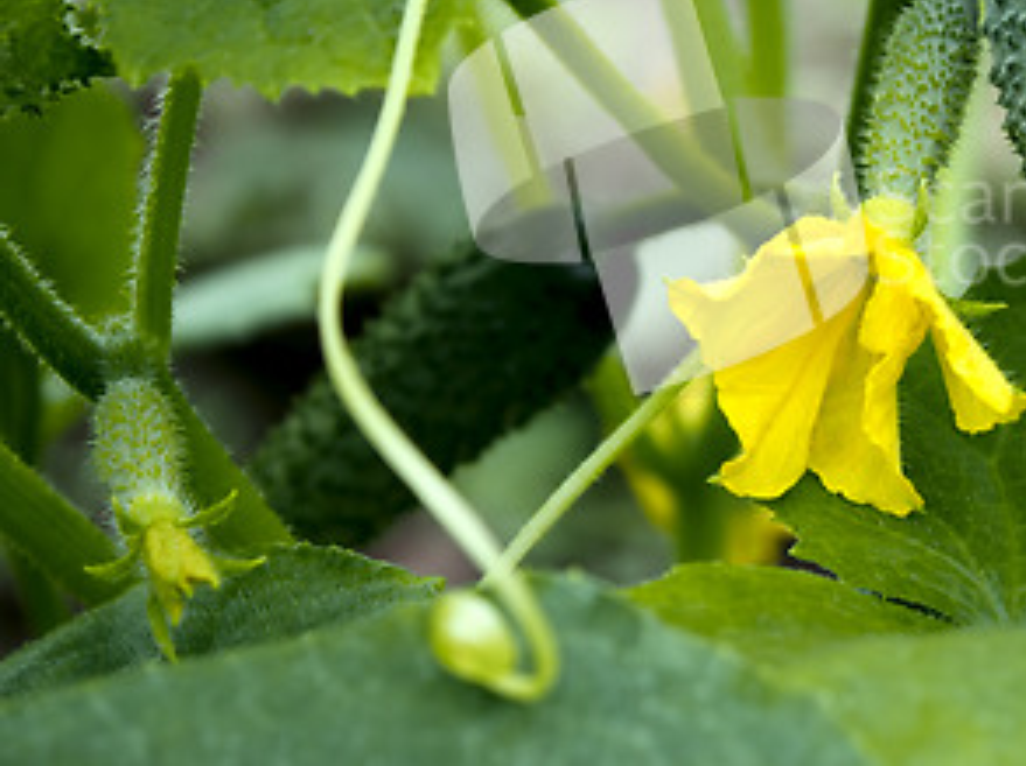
| the yellow flower located at <835, 358> est. width | 48mm |
| the yellow flower located at <835, 358> depth estimate | 420mm |
